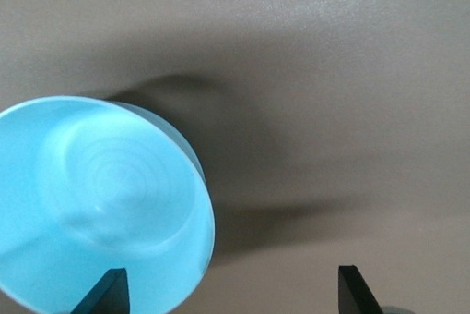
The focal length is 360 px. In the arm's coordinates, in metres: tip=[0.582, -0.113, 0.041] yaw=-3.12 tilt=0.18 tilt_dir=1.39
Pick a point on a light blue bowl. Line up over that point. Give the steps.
Light blue bowl: pixel (80, 187)
Spot straight below the gripper: (242, 217)
Gap right in the image ≈ -0.094 m
Gap up in the image ≈ 0.023 m
Image right, in the arm's axes = (cos(yaw), sin(yaw)) = (cos(-3.12), sin(-3.12)) = (-1.000, -0.022)
Image up, in the arm's axes = (-sin(yaw), cos(yaw)) = (0.022, -1.000)
Move = gap right × image right + gap up × image up = -0.094 × (-1.000, -0.022) + 0.023 × (0.022, -1.000) = (0.095, -0.021) m
Goal = tip + move = (0.582, -0.113) + (0.095, -0.021) = (0.677, -0.134) m
Distance to move = √(0.095² + (-0.021)²) = 0.097 m
Lined up before the move (within 0.02 m)? 0.097 ≥ 0.02, so no
